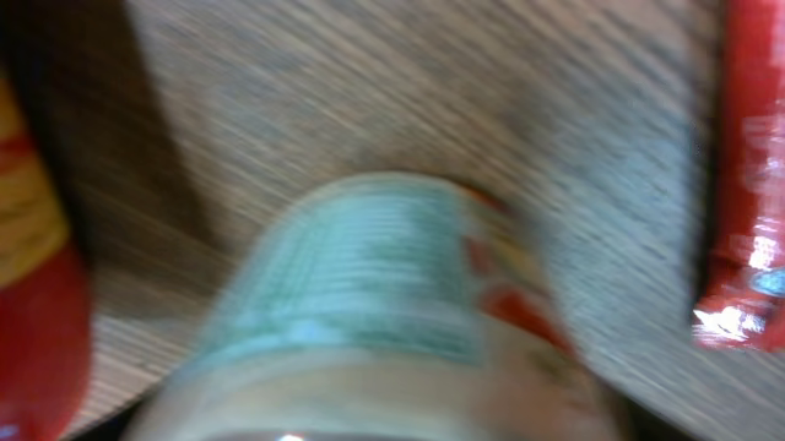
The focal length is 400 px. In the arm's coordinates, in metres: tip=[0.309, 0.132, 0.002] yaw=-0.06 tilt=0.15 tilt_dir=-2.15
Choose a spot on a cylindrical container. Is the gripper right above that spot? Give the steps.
Cylindrical container: pixel (44, 306)
Spot straight below the gripper: (392, 319)
Gap right in the picture ≈ -0.069 m
Gap up in the picture ≈ 0.022 m
Picture right, in the arm's axes = (cos(yaw), sin(yaw)) = (cos(-0.06), sin(-0.06)) = (0.998, -0.060)
Picture up, in the arm's axes = (-sin(yaw), cos(yaw)) = (0.060, 0.998)
Move = gap right × picture right + gap up × picture up = -0.069 × (0.998, -0.060) + 0.022 × (0.060, 0.998) = (-0.068, 0.026) m
Goal = tip + move = (0.309, 0.132) + (-0.068, 0.026) = (0.241, 0.158) m
Length of the move = √((-0.068)² + 0.026²) = 0.073 m
Lined up (within 0.02 m)? 0.073 ≥ 0.02, so no
